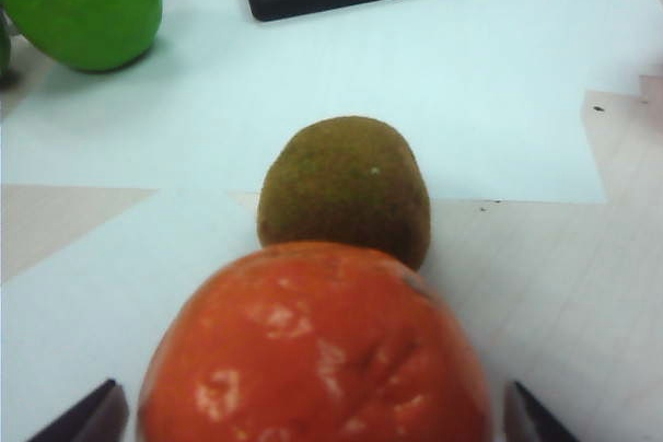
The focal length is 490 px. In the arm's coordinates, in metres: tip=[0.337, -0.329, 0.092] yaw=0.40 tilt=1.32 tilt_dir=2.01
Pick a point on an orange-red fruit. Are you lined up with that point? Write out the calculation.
Orange-red fruit: at (316, 358)
Where the gripper would land if lowered straight down: (310, 388)
Gap right in the image ≈ 0.004 m
Gap up in the image ≈ -0.003 m
Image right, in the arm's axes = (cos(yaw), sin(yaw)) = (cos(0.40), sin(0.40)) = (0.921, 0.389)
Image up, in the arm's axes = (-sin(yaw), cos(yaw)) = (-0.389, 0.921)
Move = gap right × image right + gap up × image up = 0.004 × (0.921, 0.389) + (-0.003) × (-0.389, 0.921) = (0.005, -0.001) m
Goal = tip + move = (0.337, -0.329) + (0.005, -0.001) = (0.342, -0.330) m
Distance to move = √(0.005² + (-0.001)²) = 0.005 m
Lined up (within 0.02 m)? 0.005 < 0.02, so yes
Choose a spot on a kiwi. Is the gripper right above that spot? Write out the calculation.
Kiwi: at (346, 192)
Where the gripper would land if lowered straight down: (310, 388)
Gap right in the image ≈ 0.003 m
Gap up in the image ≈ 0.063 m
Image right, in the arm's axes = (cos(yaw), sin(yaw)) = (cos(0.40), sin(0.40)) = (0.921, 0.389)
Image up, in the arm's axes = (-sin(yaw), cos(yaw)) = (-0.389, 0.921)
Move = gap right × image right + gap up × image up = 0.003 × (0.921, 0.389) + 0.063 × (-0.389, 0.921) = (-0.022, 0.059) m
Goal = tip + move = (0.337, -0.329) + (-0.022, 0.059) = (0.315, -0.270) m
Distance to move = √((-0.022)² + 0.059²) = 0.063 m
Lined up (within 0.02 m)? 0.063 ≥ 0.02, so no
